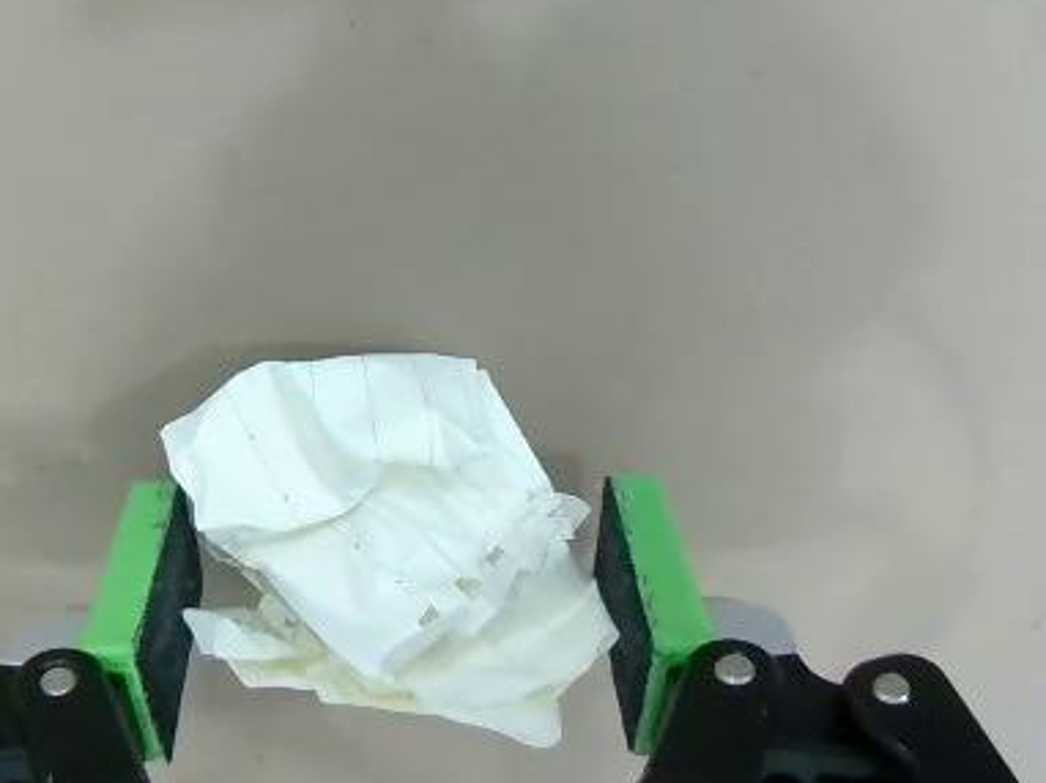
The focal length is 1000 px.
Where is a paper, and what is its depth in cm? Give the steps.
Position in the image: (376, 491)
Endpoints: (376, 357), (400, 710)
Size in the image = √((400 - 376)² + (710 - 357)²) = 354 px
Real size ≈ 4.9 cm
Distance from the camera = focal length × real size / size in the image = 1000 × 4.9 / 354 = 13.8 cm
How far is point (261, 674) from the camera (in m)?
0.127
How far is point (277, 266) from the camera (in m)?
0.143
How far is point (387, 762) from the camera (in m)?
0.171
